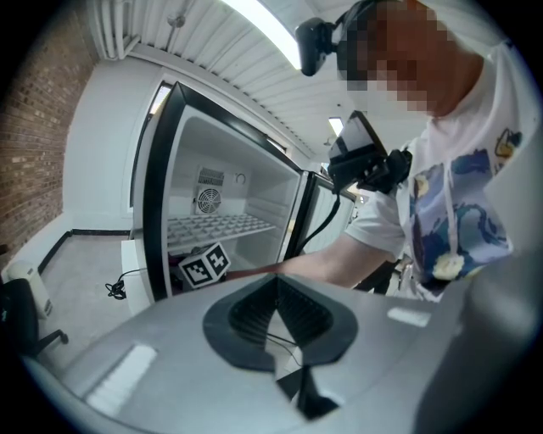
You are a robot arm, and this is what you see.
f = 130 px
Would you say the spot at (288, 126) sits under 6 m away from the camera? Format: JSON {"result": true}
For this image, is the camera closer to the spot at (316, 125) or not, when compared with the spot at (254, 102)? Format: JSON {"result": false}
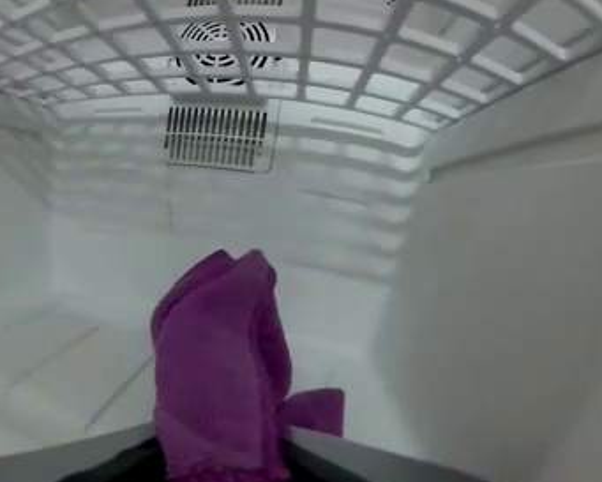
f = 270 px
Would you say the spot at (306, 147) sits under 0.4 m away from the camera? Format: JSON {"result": true}
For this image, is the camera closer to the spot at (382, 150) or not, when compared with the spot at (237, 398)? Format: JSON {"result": false}
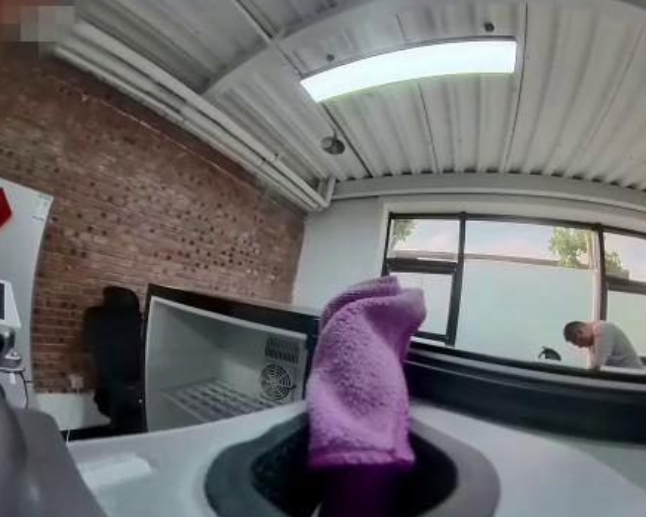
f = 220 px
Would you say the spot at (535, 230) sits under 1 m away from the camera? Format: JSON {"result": false}
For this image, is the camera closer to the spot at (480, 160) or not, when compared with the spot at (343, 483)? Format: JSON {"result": false}
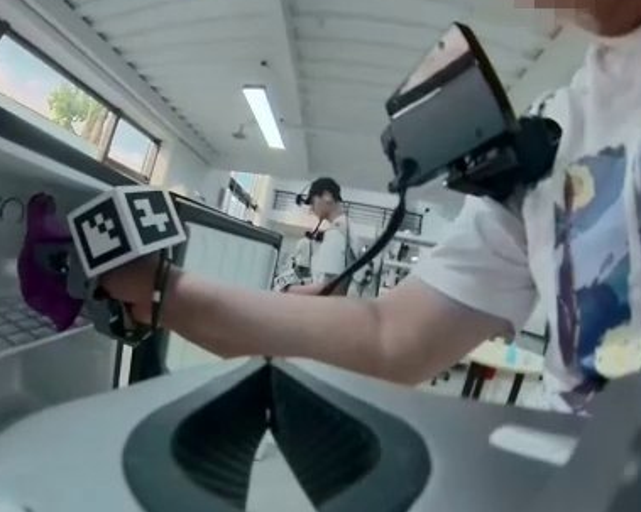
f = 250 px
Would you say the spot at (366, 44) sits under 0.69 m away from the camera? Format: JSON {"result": false}
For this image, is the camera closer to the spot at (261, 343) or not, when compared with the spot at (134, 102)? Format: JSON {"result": true}
